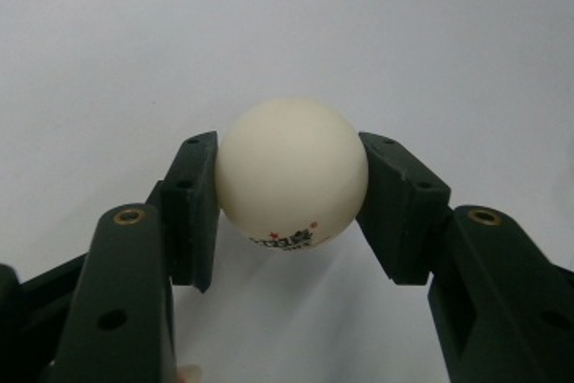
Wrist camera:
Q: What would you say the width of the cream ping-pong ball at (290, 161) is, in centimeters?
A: 3.9 cm.
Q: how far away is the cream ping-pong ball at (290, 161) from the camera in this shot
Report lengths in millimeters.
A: 75 mm.
